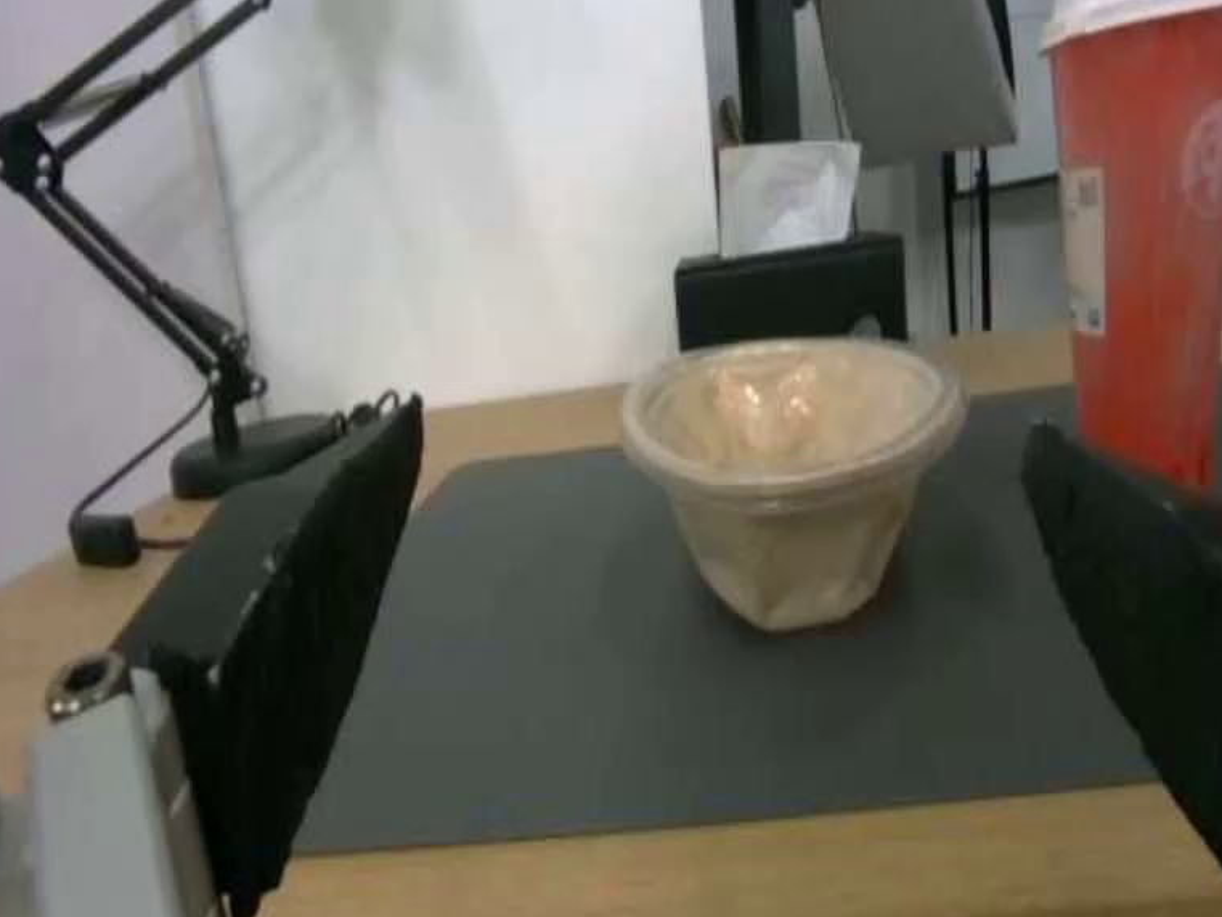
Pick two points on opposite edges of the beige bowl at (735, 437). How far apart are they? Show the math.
True size ≈ 14.4 cm
Edge pixels: (634, 385), (903, 524)
Size in the image = √((903 - 634)² + (524 - 385)²) = 303 px
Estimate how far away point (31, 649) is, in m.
0.433
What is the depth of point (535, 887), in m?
0.234
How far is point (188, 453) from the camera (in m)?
0.696
